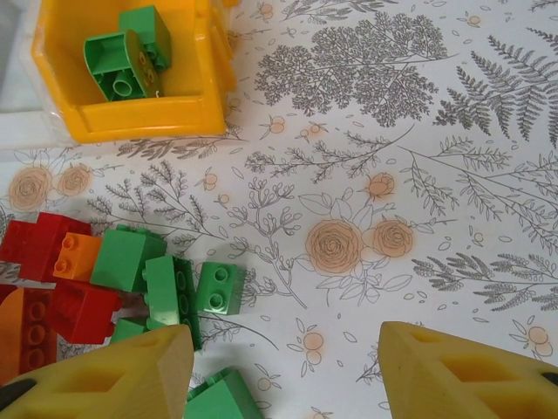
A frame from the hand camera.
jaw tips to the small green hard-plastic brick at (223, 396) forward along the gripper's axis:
0.062 meters.
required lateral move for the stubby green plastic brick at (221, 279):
Left.
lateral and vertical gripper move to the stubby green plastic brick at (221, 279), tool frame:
Left: 0.038 meters, then down: 0.060 meters.
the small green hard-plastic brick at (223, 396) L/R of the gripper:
Left.
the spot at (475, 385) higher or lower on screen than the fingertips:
Lower.
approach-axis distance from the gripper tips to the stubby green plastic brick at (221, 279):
0.107 meters.
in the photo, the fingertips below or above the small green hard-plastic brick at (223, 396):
Above.
